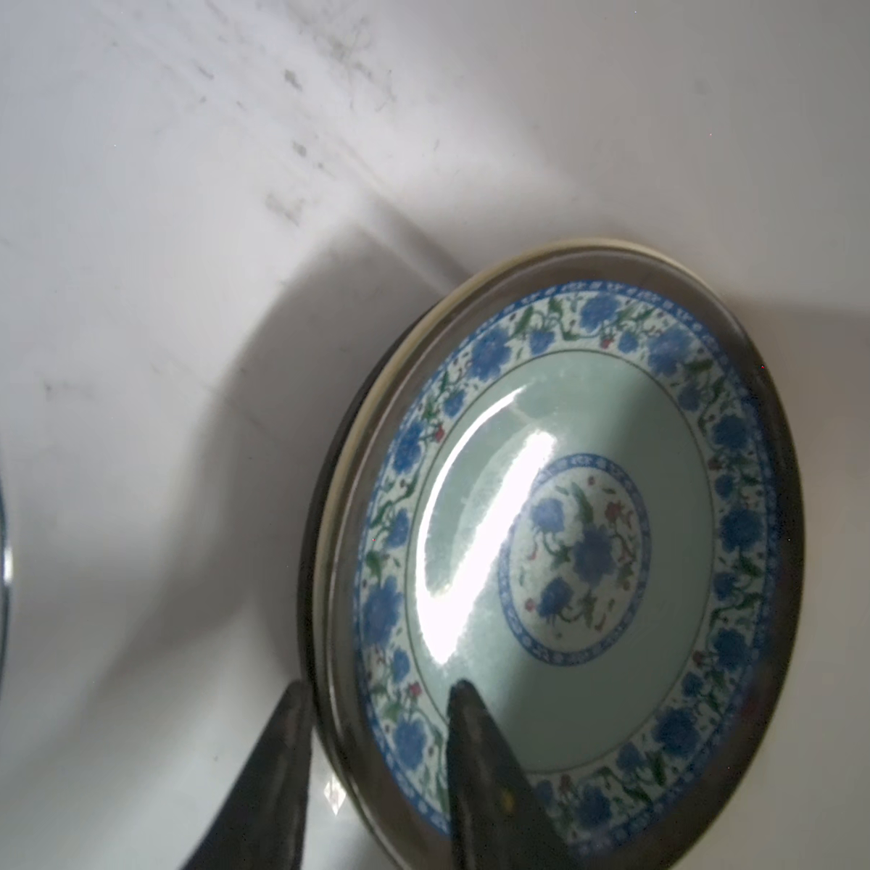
Input: Should the jaws be shifted right to match up with the teal-patterned plate at pixel 574,557?
Output: Yes.
Input: How much does the wrist need to advance for the fingertips to be even with the teal-patterned plate at pixel 574,557? [centimetres] Digits only.
Output: 4.4
